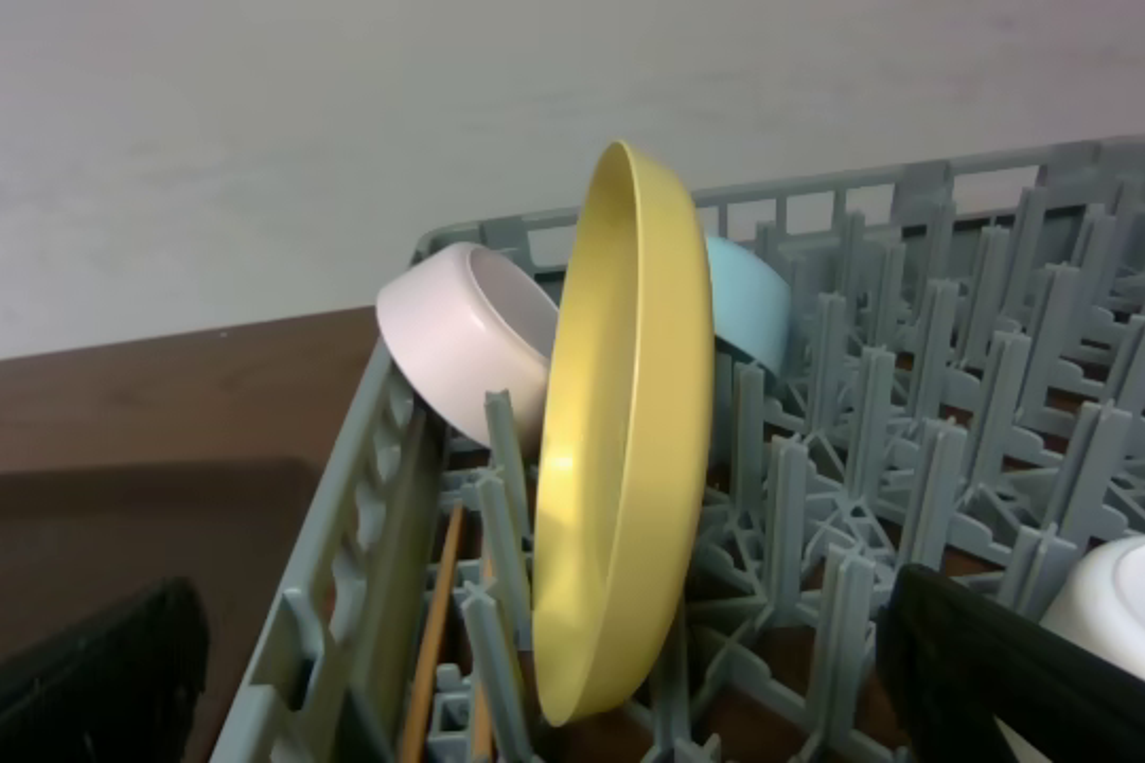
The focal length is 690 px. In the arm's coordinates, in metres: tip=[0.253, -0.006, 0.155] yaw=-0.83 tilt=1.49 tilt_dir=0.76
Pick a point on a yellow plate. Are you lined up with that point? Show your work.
Yellow plate: pixel (649, 458)
Spot straight below the gripper: below the picture
Offset right in the picture ≈ 0.022 m
Offset up in the picture ≈ 0.053 m
Picture right, in the arm's axes = (cos(yaw), sin(yaw)) = (cos(-0.83), sin(-0.83)) = (0.675, -0.738)
Picture up, in the arm's axes = (-sin(yaw), cos(yaw)) = (0.738, 0.675)
Move = offset right × picture right + offset up × picture up = 0.022 × (0.675, -0.738) + 0.053 × (0.738, 0.675) = (0.054, 0.020) m
Goal = tip + move = (0.253, -0.006) + (0.054, 0.020) = (0.307, 0.014) m
Distance to move = √(0.054² + 0.020²) = 0.058 m
Lined up (within 0.02 m)? 0.058 ≥ 0.02, so no
